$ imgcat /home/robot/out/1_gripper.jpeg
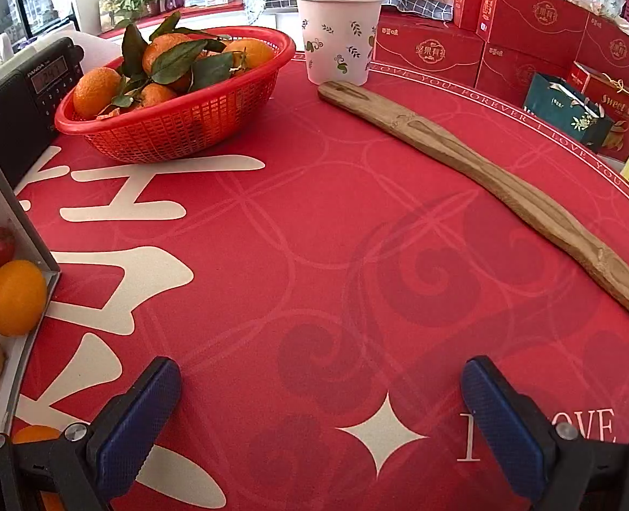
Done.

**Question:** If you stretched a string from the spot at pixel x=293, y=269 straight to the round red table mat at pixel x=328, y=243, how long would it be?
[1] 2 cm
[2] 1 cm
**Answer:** 1

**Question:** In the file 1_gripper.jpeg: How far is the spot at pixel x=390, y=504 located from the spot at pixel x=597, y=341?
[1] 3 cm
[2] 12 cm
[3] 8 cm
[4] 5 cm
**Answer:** 2

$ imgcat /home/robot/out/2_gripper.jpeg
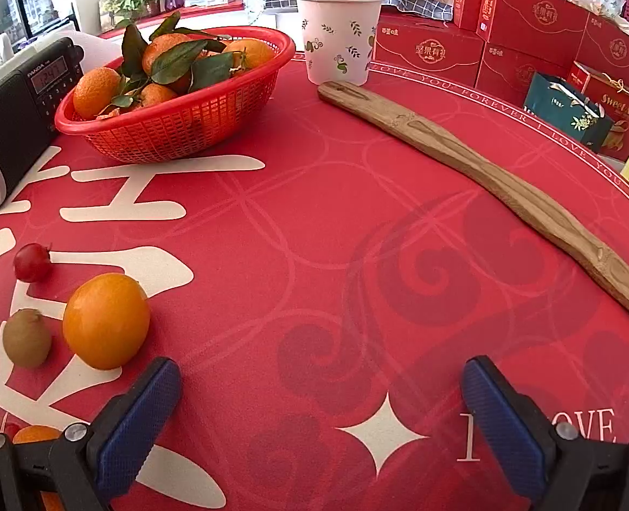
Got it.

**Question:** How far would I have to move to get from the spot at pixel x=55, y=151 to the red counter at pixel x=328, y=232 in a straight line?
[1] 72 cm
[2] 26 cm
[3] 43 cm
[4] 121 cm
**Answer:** 2

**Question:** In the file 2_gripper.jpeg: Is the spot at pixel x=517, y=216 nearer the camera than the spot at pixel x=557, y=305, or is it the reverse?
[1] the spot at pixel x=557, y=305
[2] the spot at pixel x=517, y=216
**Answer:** 1

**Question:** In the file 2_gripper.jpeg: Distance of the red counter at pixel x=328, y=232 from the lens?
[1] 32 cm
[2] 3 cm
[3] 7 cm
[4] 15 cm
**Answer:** 4

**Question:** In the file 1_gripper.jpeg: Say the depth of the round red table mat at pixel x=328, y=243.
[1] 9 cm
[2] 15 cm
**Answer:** 2

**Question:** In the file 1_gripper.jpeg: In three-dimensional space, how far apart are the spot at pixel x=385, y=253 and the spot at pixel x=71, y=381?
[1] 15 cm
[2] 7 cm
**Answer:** 1

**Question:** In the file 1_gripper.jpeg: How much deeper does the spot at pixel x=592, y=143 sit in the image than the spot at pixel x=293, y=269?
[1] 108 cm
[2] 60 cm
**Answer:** 2

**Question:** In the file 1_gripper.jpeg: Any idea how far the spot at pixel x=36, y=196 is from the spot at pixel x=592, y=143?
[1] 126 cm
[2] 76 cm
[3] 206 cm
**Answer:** 1

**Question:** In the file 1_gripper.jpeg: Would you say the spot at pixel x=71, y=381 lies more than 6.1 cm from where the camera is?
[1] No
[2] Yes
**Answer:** 2

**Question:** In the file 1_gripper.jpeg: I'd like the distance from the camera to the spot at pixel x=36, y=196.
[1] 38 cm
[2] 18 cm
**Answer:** 2

